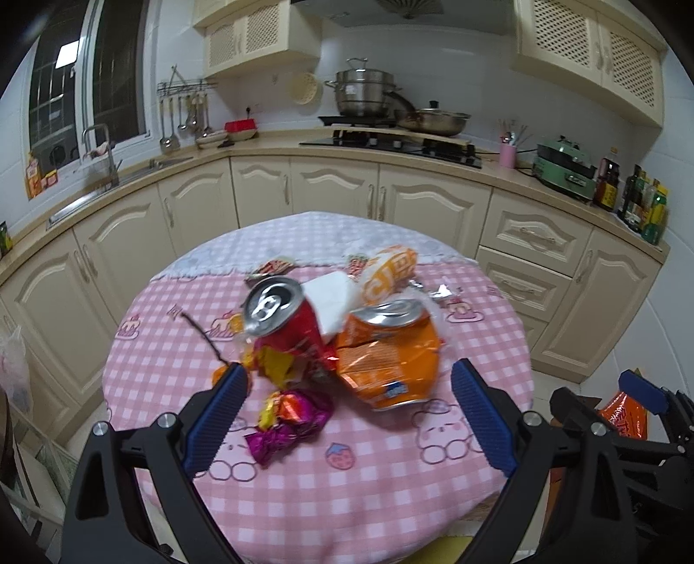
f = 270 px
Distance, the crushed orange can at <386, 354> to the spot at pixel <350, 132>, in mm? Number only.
1147
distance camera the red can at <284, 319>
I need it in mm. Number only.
179
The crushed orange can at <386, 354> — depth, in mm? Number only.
215
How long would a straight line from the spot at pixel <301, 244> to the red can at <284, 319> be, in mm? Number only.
296
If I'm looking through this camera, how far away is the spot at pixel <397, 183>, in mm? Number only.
888
